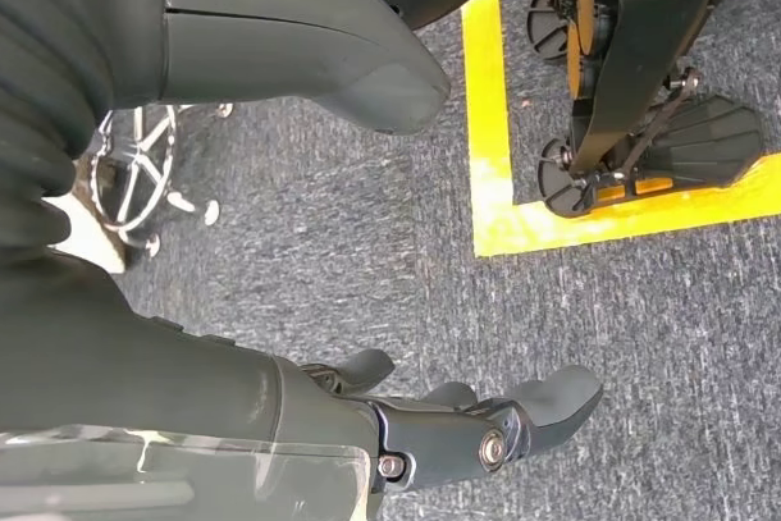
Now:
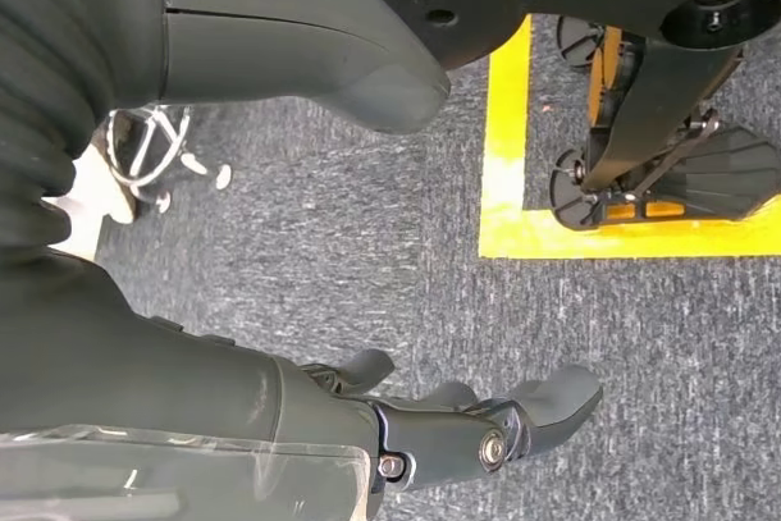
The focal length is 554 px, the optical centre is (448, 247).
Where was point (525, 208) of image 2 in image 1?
[516, 202]
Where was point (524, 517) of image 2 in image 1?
[551, 513]
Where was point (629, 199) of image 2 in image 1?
[617, 177]
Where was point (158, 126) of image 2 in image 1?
[141, 169]
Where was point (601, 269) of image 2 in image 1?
[598, 253]
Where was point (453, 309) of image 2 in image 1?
[456, 312]
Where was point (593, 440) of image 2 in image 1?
[611, 425]
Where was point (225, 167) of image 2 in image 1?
[213, 202]
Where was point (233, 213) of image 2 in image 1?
[225, 247]
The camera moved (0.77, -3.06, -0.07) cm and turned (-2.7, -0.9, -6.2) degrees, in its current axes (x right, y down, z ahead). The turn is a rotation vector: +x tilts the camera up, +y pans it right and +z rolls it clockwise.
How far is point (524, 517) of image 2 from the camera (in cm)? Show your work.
In image 1: (551, 513)
Lens distortion: small
Corrected for the turn = (551, 513) rotated by (2.7, 0.9, 6.2) degrees = (530, 492)
Disparity in y = 492 - 517 = -25 px
Pixels from centre = 492 - 247 = 245 px
Depth = (focal length × move down - pixels from centre × move ahead) / disparity = (554 × (-3.06) - 245 × (-0.07)) / (-25) = (-1695.24 - (-17.15)) / (-25) = -1678.09 / (-25) = 67.1 cm
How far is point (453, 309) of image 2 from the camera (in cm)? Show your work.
In image 1: (456, 312)
Lens distortion: small
Corrected for the turn = (456, 312) rotated by (2.7, 0.9, 6.2) degrees = (459, 287)
Disparity in y = 287 - 309 = -22 px
Pixels from centre = 287 - 247 = 40 px
Depth = (focal length × move down - pixels from centre × move ahead) / disparity = (554 × (-3.06) - 40 × (-0.07)) / (-22) = (-1695.24 - (-2.8)) / (-22) = -1692.44 / (-22) = 76.9 cm
